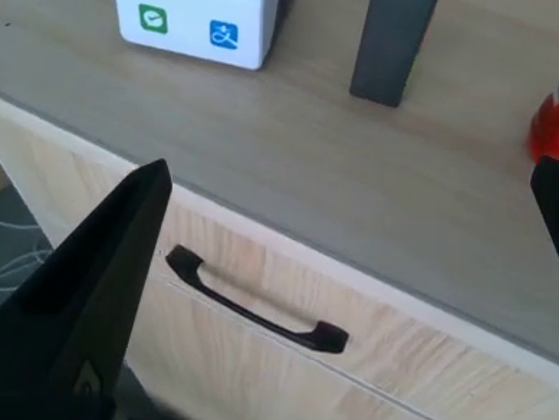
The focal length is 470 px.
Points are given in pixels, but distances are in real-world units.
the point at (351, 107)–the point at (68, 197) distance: 21.6 centimeters.
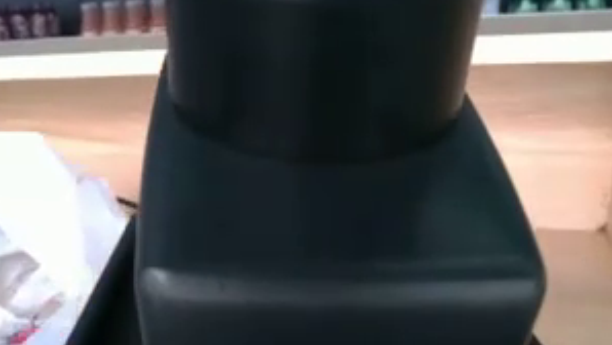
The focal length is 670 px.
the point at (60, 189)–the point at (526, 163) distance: 37.3 centimeters.
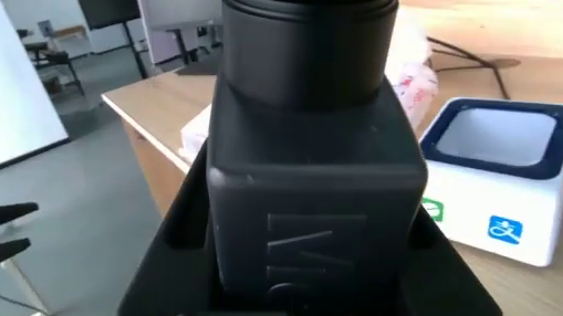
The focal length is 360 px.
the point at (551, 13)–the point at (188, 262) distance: 64.2 centimeters.
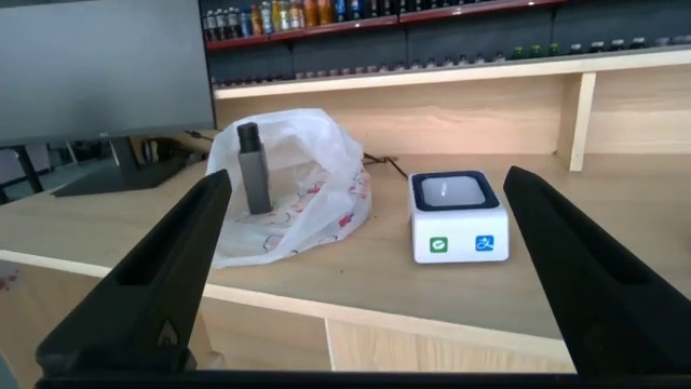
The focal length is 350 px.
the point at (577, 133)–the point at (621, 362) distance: 60.9 centimeters.
